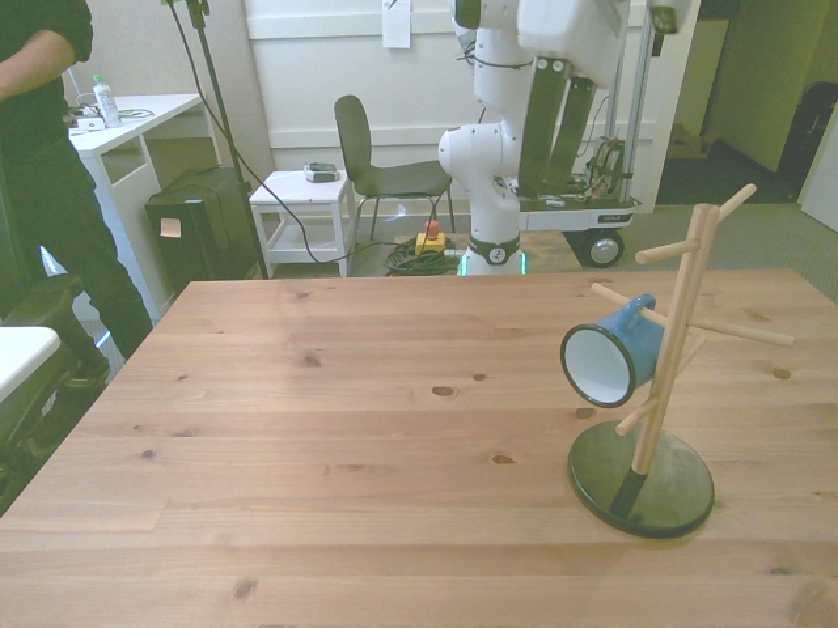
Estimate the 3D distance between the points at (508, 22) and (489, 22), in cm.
3.1
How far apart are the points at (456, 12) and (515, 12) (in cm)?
9.0
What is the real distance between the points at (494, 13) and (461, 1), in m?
0.05
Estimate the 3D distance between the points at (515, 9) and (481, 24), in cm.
5.6
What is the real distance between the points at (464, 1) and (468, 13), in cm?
1.8
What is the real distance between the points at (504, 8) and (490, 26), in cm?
4.2
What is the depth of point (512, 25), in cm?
81.1
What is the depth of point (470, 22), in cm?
80.6
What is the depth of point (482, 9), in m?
0.78
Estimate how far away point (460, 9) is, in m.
0.79
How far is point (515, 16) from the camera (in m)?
0.79
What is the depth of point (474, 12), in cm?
78.6
